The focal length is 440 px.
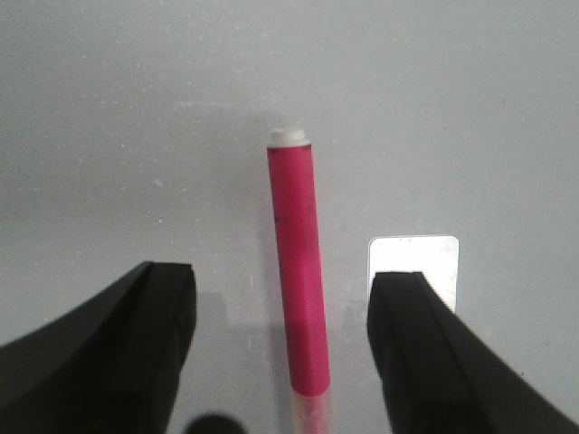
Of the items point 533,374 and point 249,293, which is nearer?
point 249,293

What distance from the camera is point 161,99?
15.6cm

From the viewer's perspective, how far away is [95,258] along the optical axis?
0.161 metres

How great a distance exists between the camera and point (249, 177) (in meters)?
0.164

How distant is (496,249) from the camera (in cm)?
18.0

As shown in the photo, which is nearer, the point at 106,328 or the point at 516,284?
the point at 106,328

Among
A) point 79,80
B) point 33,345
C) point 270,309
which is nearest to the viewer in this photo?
point 33,345

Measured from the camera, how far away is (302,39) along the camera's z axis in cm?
15.9

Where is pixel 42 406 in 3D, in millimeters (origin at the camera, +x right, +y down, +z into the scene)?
(-35, 30, 63)

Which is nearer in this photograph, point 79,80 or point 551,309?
point 79,80

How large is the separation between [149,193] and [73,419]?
0.101 meters

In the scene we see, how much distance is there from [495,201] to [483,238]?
1.5cm

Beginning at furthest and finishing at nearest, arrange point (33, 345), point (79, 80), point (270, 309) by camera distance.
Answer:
point (270, 309) → point (79, 80) → point (33, 345)

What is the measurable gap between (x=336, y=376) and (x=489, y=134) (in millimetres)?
113

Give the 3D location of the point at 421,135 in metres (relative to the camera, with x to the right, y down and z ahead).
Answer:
(0.050, -0.023, 0.169)

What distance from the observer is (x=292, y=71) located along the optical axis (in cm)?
16.0

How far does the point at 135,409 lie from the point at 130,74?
0.115 meters

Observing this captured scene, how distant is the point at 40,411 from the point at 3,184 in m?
0.116

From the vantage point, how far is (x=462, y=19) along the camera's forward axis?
165 millimetres

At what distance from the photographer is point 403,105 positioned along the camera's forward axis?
0.547ft

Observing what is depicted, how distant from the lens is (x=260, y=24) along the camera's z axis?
0.513 feet

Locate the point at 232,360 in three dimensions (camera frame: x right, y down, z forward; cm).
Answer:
(-2.2, 6.4, 17.3)

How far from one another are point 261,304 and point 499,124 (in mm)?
115
